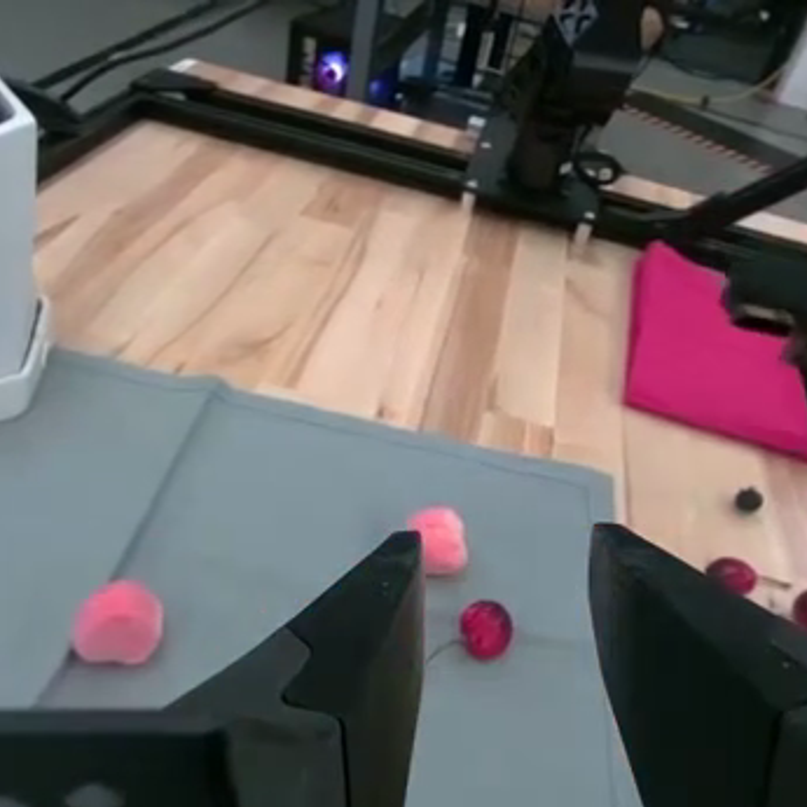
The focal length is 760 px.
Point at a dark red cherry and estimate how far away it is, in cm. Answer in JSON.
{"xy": [485, 630], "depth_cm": 32.3}
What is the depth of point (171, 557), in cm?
33.5
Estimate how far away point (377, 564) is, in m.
0.092
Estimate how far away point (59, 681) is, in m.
0.281
